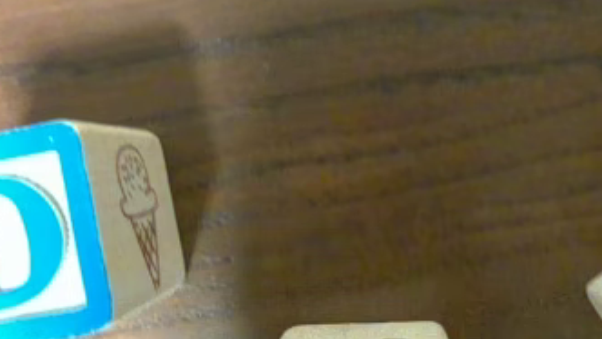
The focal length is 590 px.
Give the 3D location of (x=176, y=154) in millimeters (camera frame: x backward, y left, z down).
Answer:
(-113, 23, -3)

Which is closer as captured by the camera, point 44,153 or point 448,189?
point 44,153

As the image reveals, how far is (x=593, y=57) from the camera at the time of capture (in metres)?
0.10

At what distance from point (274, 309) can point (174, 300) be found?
0.063 feet

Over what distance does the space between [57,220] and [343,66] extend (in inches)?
2.17

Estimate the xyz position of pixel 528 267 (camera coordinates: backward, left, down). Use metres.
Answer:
(-0.104, -0.041, 0.018)

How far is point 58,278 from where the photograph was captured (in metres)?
0.08

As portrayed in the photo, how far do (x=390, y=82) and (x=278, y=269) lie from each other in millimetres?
40

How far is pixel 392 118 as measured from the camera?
0.353 ft

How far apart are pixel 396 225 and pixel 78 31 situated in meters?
0.07

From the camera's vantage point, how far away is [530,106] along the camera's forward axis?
104 millimetres

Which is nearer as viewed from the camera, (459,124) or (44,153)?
(44,153)

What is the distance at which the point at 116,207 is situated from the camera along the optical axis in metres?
0.09

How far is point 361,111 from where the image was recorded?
0.11 meters

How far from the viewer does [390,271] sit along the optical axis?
10.7 cm

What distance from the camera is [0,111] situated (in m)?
0.12

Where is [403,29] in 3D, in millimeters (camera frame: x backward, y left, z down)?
(-107, -19, -25)

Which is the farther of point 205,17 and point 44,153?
point 205,17

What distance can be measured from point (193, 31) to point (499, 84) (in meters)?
0.06

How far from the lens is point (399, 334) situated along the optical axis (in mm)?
98

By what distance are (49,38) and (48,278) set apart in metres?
0.05
